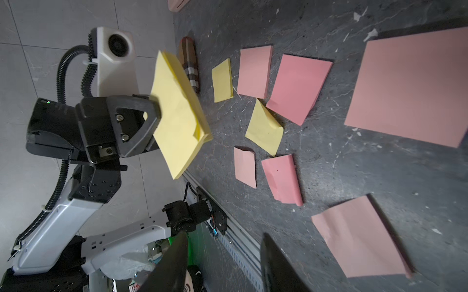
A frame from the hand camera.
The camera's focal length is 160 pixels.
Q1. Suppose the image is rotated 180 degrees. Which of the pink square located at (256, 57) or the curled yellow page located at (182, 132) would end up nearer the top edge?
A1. the curled yellow page

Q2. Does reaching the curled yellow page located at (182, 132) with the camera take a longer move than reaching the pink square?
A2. no

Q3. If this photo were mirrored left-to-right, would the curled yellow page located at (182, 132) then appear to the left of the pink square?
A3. no

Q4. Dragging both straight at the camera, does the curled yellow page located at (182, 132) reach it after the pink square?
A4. no

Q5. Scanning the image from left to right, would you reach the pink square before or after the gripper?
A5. after

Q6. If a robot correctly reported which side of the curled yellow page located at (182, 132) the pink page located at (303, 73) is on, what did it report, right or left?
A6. right

